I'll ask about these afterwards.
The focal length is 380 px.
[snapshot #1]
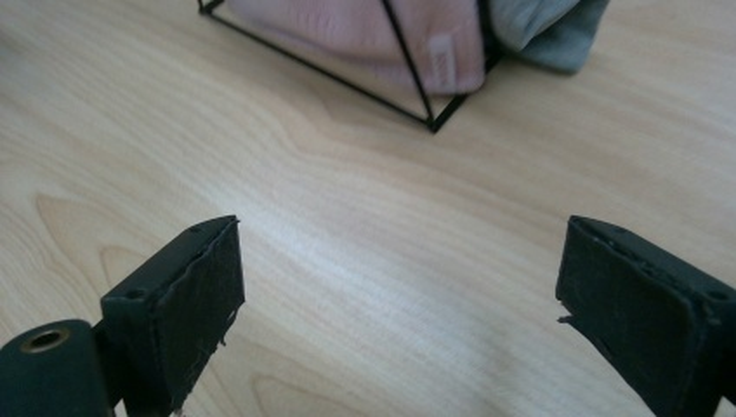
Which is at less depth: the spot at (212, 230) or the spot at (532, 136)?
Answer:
The spot at (212, 230)
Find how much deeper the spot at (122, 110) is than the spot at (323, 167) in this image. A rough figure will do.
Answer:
3 cm
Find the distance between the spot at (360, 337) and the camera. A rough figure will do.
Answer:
14 cm
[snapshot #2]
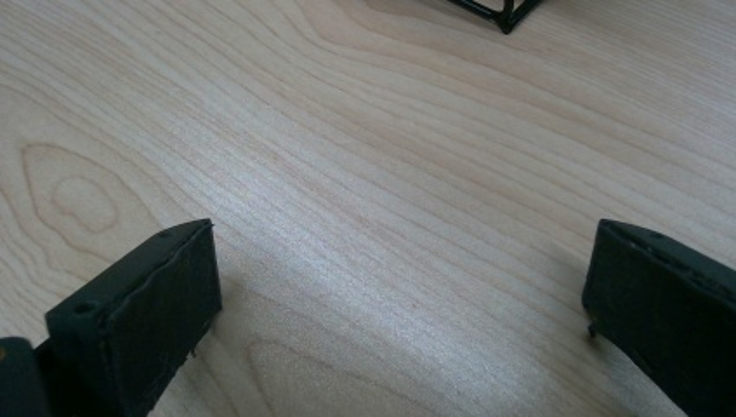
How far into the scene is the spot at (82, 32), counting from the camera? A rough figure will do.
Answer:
14 cm
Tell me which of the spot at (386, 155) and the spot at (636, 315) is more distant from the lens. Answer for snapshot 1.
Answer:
The spot at (386, 155)
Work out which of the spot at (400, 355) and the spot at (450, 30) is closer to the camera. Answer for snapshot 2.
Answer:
The spot at (400, 355)
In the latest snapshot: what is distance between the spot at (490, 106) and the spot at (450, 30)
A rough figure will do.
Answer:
4 cm
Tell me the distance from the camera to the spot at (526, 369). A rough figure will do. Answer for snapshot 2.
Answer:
9 cm
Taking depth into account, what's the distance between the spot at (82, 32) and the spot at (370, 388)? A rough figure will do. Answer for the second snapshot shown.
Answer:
16 cm
